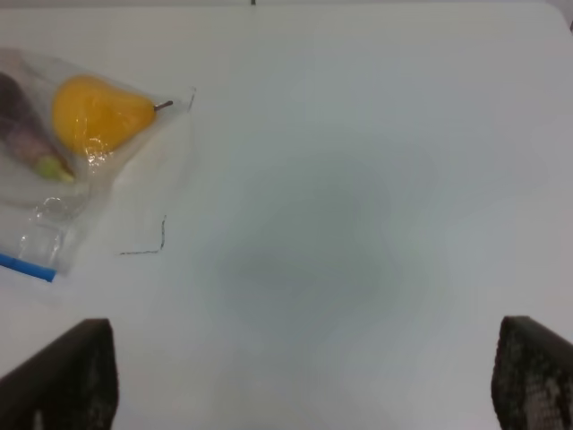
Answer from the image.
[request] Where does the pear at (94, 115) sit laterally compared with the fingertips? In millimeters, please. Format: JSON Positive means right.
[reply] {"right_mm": -166}
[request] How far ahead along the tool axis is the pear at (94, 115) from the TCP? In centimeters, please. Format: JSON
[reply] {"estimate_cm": 40.1}
